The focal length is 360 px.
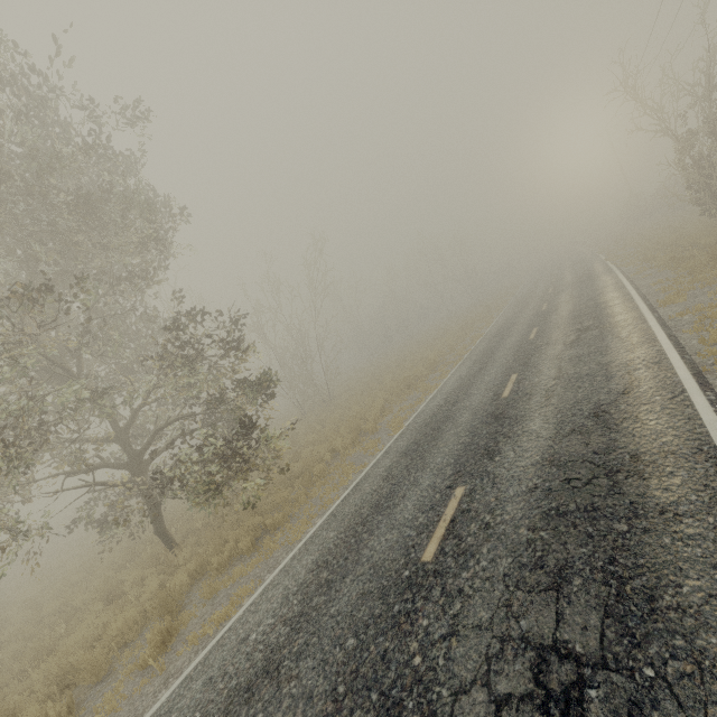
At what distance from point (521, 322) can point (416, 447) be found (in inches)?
492

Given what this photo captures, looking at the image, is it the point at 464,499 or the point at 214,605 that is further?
the point at 214,605

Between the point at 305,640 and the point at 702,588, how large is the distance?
452 cm

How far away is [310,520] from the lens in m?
9.03

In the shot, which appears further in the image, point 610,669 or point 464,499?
point 464,499

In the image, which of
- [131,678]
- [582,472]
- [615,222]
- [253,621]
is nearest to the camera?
[582,472]

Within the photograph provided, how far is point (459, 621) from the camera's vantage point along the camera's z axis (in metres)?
3.98

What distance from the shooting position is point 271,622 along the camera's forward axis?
5.67m

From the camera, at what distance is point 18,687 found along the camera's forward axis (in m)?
7.96

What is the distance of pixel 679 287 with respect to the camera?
12.3m

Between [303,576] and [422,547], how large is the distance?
2458 millimetres

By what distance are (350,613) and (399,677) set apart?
1356mm

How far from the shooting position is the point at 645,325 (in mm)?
9992

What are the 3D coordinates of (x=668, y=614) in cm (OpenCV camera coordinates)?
(269, 223, 312)

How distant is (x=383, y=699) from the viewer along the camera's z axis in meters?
3.56

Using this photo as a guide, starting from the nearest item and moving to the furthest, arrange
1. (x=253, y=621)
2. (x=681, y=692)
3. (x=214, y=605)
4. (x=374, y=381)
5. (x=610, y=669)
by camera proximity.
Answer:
(x=681, y=692)
(x=610, y=669)
(x=253, y=621)
(x=214, y=605)
(x=374, y=381)

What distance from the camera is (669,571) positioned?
345 cm

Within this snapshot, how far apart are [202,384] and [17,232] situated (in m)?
6.20

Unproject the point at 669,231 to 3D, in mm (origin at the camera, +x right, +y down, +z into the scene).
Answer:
(20203, -8263, 23297)

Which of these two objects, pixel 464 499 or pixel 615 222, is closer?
pixel 464 499

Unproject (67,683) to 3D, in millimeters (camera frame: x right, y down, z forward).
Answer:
(-6370, 7131, 7855)

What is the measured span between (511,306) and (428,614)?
26666 millimetres

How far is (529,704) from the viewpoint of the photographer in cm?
296
